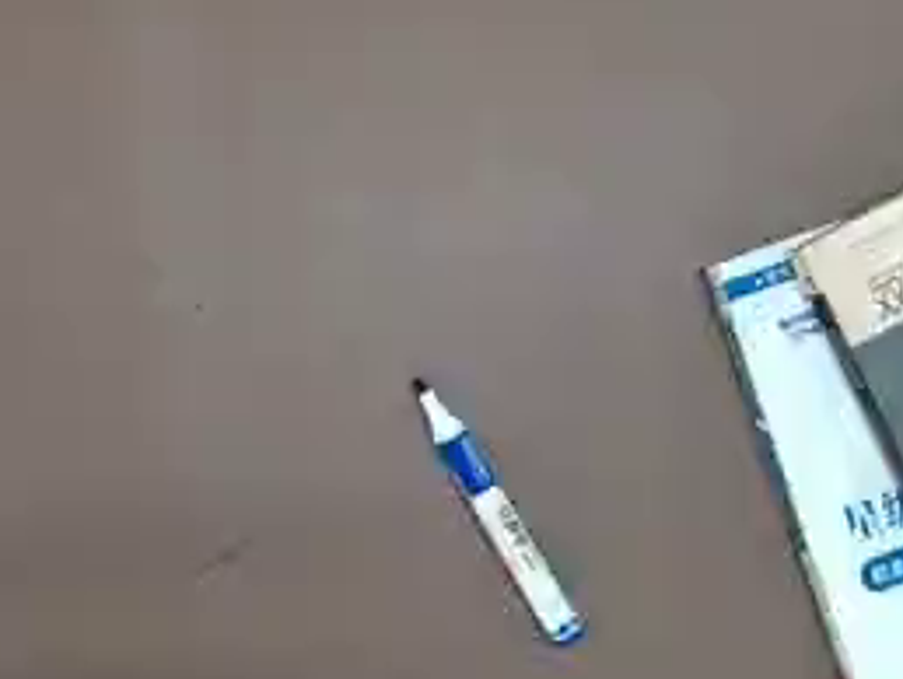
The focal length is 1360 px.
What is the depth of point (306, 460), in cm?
61.6
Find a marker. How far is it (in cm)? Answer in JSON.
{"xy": [505, 533], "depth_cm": 60.8}
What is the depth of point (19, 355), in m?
0.614
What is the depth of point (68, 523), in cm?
61.3
